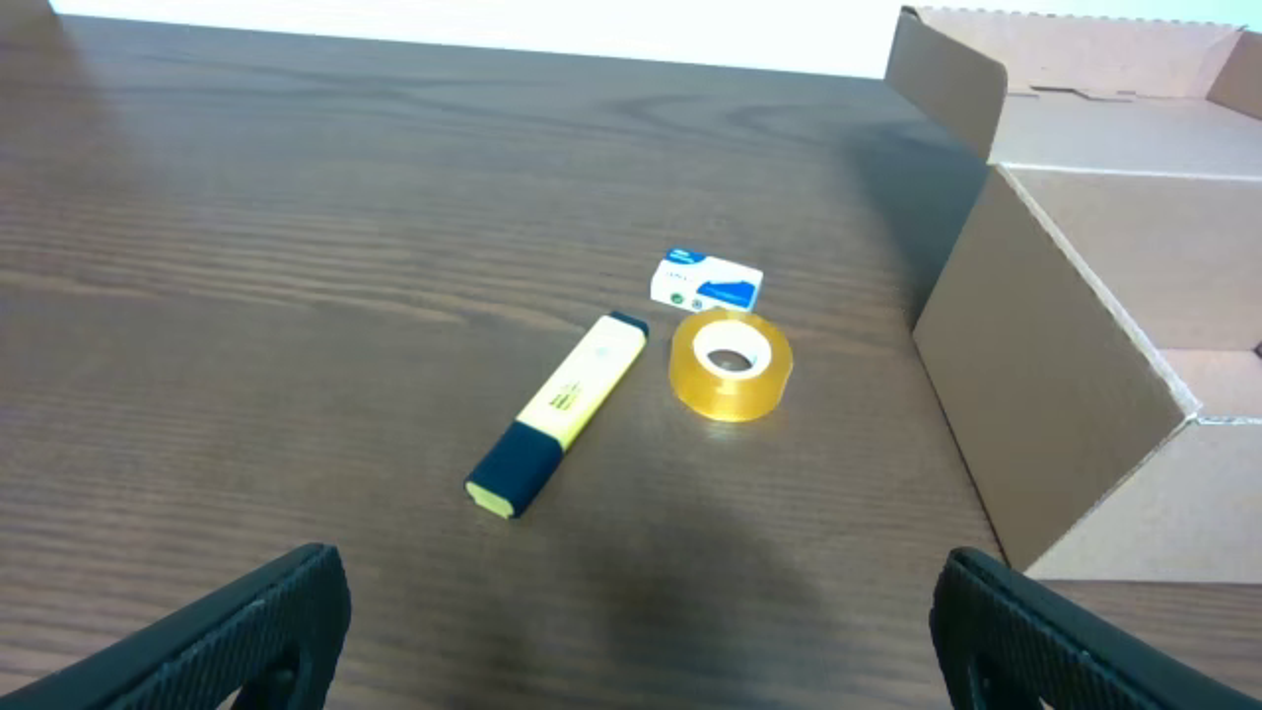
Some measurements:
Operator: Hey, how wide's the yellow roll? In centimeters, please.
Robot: 5.4cm wide.
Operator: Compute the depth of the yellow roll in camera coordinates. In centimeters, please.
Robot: The yellow roll sits about 28.1cm away.
